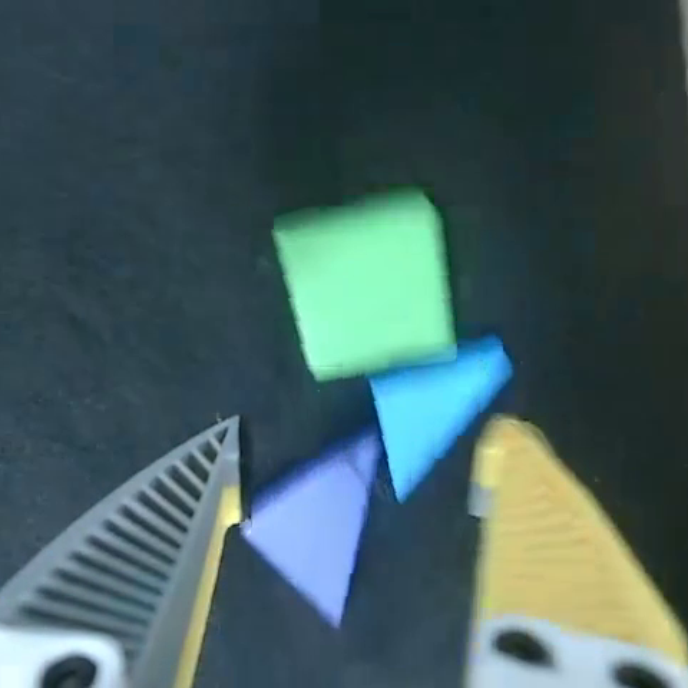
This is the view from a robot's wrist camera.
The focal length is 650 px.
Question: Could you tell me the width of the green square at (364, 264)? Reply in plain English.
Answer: For the green square at (364, 264), the width is 3 centimeters.

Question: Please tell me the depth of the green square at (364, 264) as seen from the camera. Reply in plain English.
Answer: The camera sees the green square at (364, 264) at a depth of 14 centimeters.

